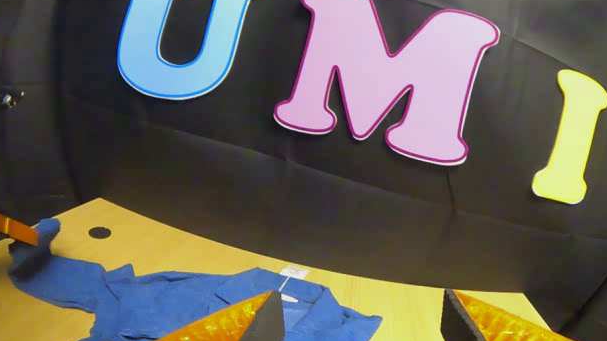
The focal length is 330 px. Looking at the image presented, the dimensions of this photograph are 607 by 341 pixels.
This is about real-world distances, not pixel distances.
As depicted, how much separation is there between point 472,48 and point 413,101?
0.512ft

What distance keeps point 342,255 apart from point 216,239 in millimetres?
283

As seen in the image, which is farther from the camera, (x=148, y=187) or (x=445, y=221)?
(x=148, y=187)

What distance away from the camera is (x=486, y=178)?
516 mm

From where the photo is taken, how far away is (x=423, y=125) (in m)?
0.51

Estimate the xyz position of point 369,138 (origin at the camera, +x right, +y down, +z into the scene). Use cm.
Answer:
(11.4, -6.3, 54.4)

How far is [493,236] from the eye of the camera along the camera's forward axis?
0.55 metres

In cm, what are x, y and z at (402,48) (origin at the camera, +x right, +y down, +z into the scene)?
(16.2, -23.6, 48.7)

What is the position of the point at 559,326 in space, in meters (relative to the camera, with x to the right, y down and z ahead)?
(0.685, 0.518, 0.574)

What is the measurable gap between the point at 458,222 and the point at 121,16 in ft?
2.82

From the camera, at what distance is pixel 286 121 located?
56.7 centimetres

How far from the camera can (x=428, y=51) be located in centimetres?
47.8

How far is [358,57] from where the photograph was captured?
50.6cm

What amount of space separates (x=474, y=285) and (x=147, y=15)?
3.188 feet

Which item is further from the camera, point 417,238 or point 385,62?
point 417,238

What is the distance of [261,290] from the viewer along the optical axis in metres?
0.53

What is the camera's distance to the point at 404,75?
19.60 inches

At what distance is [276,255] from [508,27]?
0.70 metres

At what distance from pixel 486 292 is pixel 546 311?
0.790 feet

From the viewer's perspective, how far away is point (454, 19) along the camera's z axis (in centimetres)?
45.3

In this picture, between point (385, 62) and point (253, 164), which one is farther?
point (253, 164)
